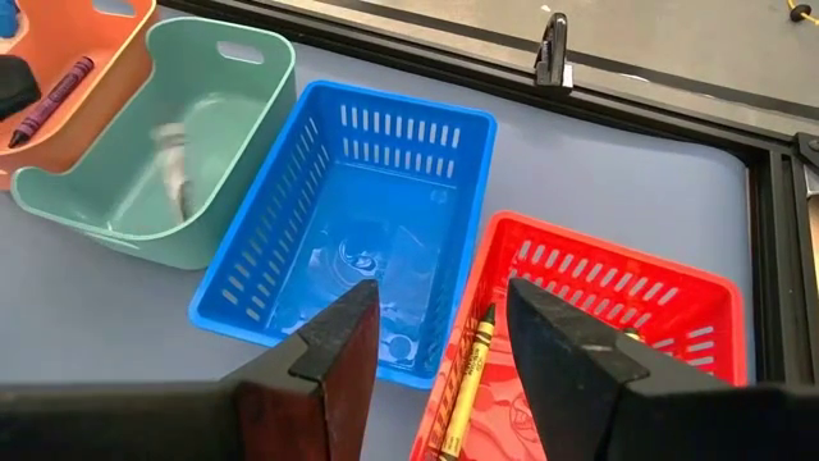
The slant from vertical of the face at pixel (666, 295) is 11°.
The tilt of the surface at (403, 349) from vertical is 87°.
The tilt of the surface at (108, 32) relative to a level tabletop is 75°.
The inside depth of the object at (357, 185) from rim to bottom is 6 centimetres.
